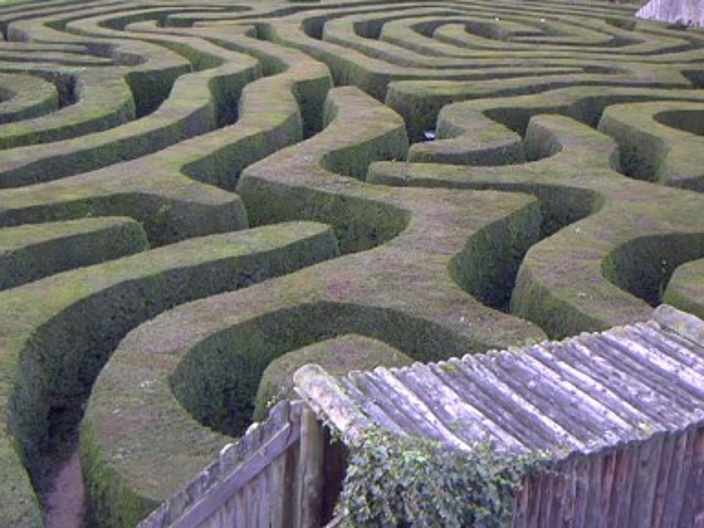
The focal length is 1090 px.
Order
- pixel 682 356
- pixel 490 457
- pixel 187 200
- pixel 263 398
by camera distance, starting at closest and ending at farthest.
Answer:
pixel 490 457 < pixel 682 356 < pixel 263 398 < pixel 187 200

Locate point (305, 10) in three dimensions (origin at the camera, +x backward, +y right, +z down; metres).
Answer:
(-31.20, -1.33, -7.23)

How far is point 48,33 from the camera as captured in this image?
25.2m

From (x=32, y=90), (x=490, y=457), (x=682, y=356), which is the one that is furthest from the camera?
(x=32, y=90)

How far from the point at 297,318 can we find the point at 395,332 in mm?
974

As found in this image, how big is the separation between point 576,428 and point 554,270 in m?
5.27

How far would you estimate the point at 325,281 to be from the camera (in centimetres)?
1152

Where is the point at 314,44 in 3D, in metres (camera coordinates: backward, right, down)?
(-24.35, -0.84, -4.87)

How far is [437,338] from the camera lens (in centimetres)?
1064

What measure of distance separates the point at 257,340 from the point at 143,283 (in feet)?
5.16

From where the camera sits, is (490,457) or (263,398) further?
(263,398)

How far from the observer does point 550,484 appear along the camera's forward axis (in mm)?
6583

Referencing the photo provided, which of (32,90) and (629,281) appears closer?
(629,281)

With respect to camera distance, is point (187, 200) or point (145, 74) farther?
point (145, 74)

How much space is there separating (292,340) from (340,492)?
4.43 metres

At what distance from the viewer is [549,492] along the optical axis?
6606 millimetres

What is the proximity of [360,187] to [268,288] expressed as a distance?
11.7 feet

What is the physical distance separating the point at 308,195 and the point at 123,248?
2745 mm

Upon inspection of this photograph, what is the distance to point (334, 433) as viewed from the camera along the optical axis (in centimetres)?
627

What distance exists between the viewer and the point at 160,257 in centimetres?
1202

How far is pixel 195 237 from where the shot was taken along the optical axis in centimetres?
1357

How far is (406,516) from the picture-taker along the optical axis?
19.4 feet

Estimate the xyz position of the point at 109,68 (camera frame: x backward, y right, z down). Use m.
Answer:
(-21.38, -4.79, -3.85)
